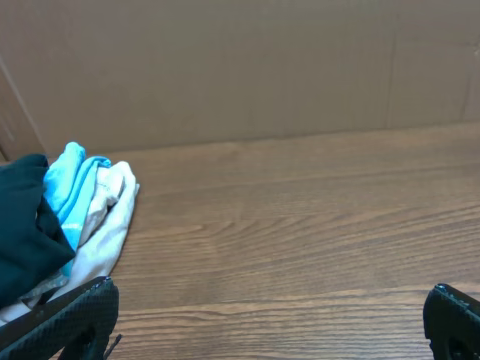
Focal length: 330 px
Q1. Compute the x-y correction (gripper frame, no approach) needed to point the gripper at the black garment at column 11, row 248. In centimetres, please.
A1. The sideways and vertical offset from the gripper's axis to the black garment at column 11, row 248 is 19.5 cm to the left and 7.8 cm down.

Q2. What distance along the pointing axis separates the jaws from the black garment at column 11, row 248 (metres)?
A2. The remaining forward travel before the fingers are even with the black garment at column 11, row 248 is 0.121 m.

